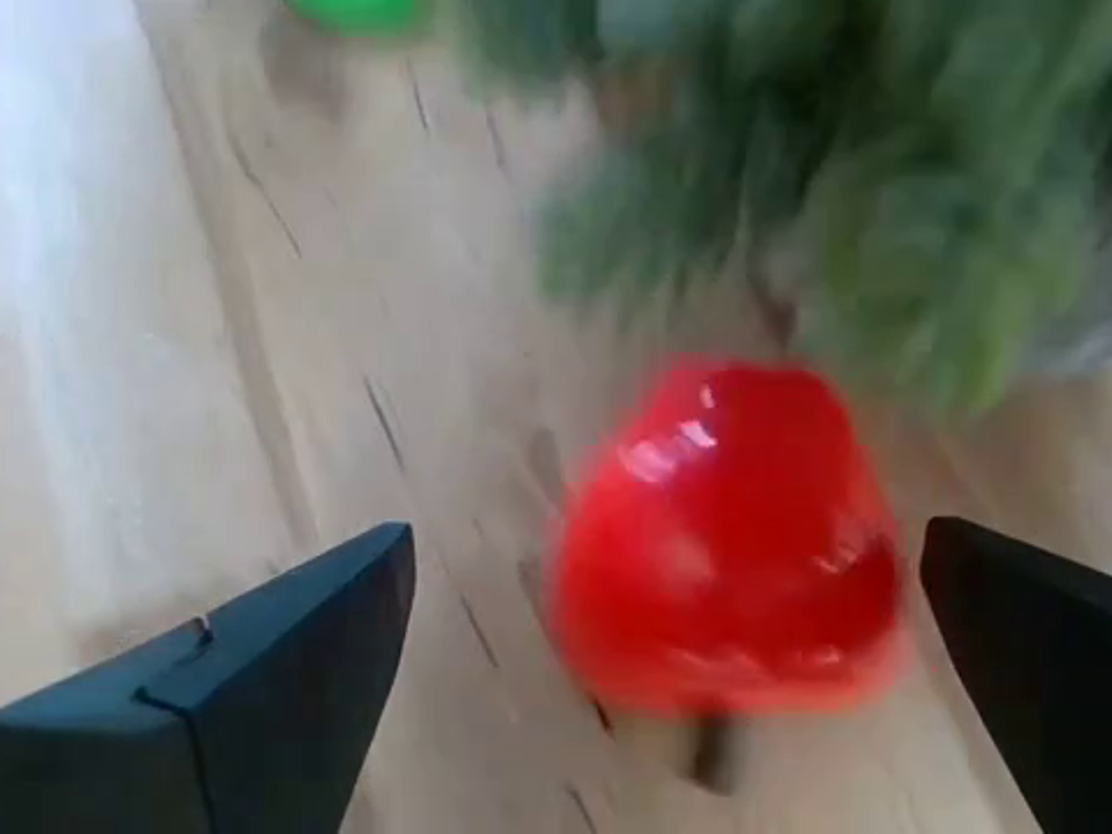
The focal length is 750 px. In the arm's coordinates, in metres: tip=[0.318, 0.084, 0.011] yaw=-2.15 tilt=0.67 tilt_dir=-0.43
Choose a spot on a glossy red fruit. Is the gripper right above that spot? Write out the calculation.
Glossy red fruit: pixel (726, 533)
Where the gripper would land: (685, 545)
Gap right in the image ~ 0.005 m
Gap up in the image ~ 0.000 m
Image right, in the arm's axes = (cos(yaw), sin(yaw)) = (cos(-2.15), sin(-2.15)) = (-0.547, -0.837)
Image up, in the arm's axes = (-sin(yaw), cos(yaw)) = (0.837, -0.547)
Move = gap right * image right + gap up * image up = 0.005 * (-0.547, -0.837) + 0.000 * (0.837, -0.547) = (-0.003, -0.004) m
New position = tip + move = (0.318, 0.084) + (-0.003, -0.004) = (0.315, 0.080) m
Length of the move = sqrt((-0.003)**2 + (-0.004)**2) = 0.005 m
Lined up (within 0.02 m)? 0.005 < 0.02, so yes
